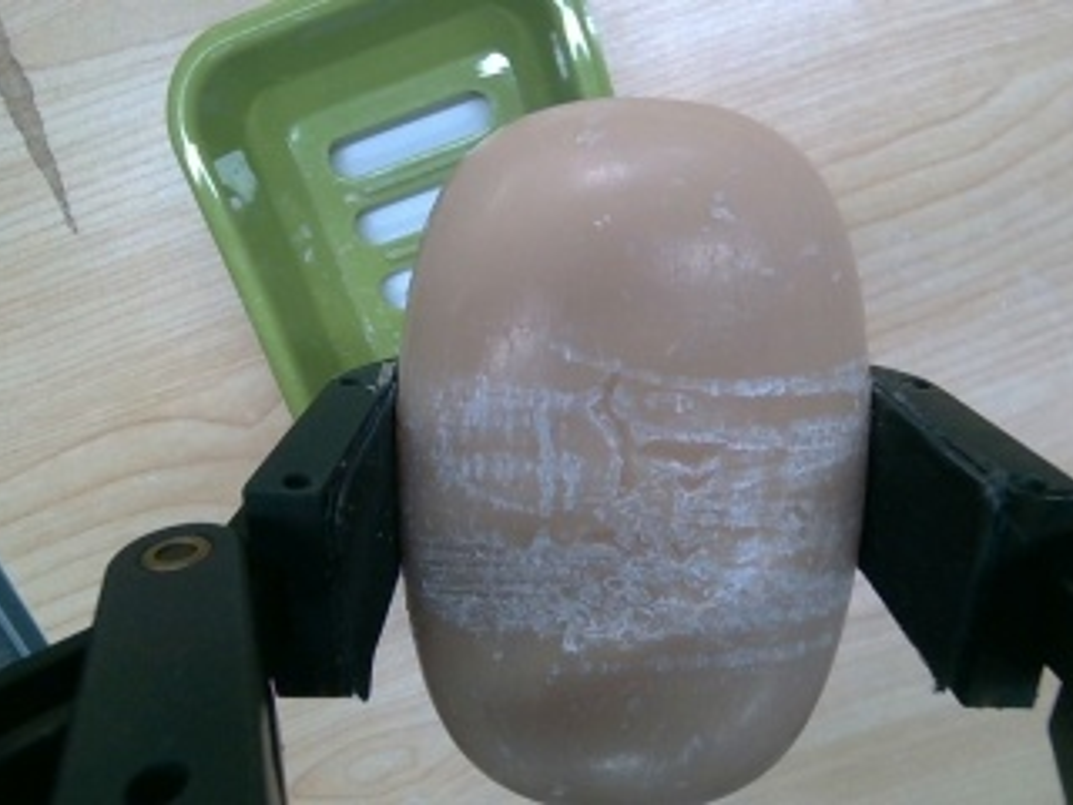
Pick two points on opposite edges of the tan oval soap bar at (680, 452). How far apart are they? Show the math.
Physical size: about 4.9 cm
Edges: (400, 452), (863, 452)
Apparent size = 863 - 400 = 463 px
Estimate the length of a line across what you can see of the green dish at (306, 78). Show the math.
Physical size: about 9.2 cm
Edges: (217, 236), (603, 65)
Apparent size = sqrt((603 - 217)^2 + (236 - 65)^2) = 422 px
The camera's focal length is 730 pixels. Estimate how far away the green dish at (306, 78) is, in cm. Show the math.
Distance = focal length * physical size / apparent size = 730 * 9.2 / 422 = 15.9 cm
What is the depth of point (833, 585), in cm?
7.7
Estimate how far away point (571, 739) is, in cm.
7.7
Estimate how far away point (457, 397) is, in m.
0.07
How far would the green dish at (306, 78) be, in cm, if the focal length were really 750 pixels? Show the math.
Distance = focal length * physical size / apparent size = 750 * 9.2 / 422 = 16.4 cm
